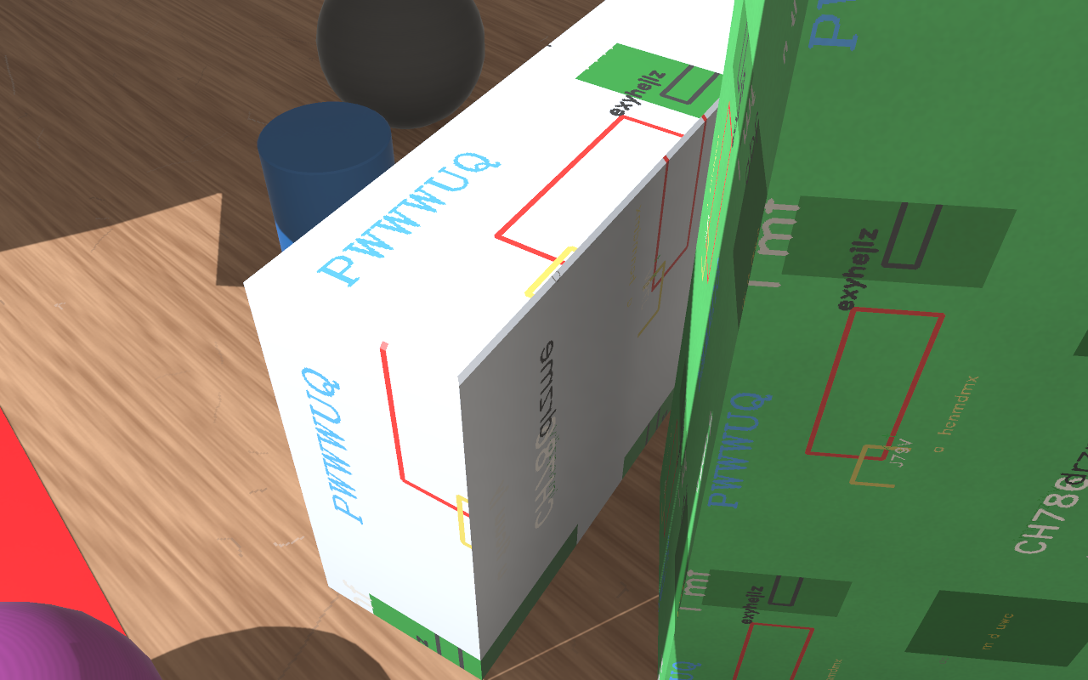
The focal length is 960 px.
Operator: Range to the point at 356,459?
A. 97mm B. 275mm C. 163mm D. 464mm
Robot: C
Operator: Distance of the point at 660,220 from the lens?
A. 308mm B. 181mm C. 895mm D. 525mm
Robot: B
Operator: I wonder if the point at 946,539 is further away from the camera than the point at 524,556.
A. No B. Yes
Robot: A
Operator: From the viewpoint of this shot, is the point at 270,635 under 350mm away?
A. Yes B. No
Robot: A
